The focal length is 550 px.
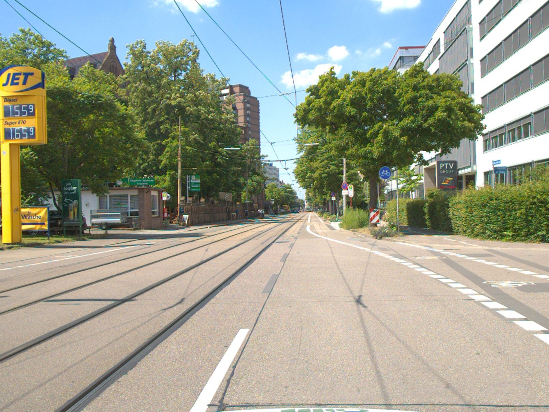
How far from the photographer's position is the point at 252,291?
10.5 meters

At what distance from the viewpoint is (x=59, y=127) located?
3635 centimetres

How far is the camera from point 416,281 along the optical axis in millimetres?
11065

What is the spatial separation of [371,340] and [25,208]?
88.5 feet

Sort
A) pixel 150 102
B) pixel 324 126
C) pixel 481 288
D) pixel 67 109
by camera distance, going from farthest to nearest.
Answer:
pixel 150 102 → pixel 324 126 → pixel 67 109 → pixel 481 288

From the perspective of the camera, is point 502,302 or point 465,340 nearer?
point 465,340

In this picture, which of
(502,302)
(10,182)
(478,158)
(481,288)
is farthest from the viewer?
(478,158)

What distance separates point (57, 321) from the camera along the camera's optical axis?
8032 mm

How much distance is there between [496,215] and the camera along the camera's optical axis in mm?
20952

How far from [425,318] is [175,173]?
5553 cm

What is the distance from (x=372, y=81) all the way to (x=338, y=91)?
305 cm

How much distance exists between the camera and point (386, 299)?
8.90m

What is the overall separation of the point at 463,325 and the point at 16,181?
969 inches

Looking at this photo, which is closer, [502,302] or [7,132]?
[502,302]

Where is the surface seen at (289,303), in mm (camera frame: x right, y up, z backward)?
(241, -1501, -8946)

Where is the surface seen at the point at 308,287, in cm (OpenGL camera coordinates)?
(67, -149, -1069)

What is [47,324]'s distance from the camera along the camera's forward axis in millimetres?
7846

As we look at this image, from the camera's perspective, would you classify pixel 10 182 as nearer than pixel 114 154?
Yes

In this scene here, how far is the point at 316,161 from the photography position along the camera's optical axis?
2781 inches

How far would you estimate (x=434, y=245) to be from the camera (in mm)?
20677

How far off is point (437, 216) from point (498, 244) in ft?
37.3

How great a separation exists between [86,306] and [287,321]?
3.62 m

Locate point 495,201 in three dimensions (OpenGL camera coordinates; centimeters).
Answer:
(843, 18, -2077)
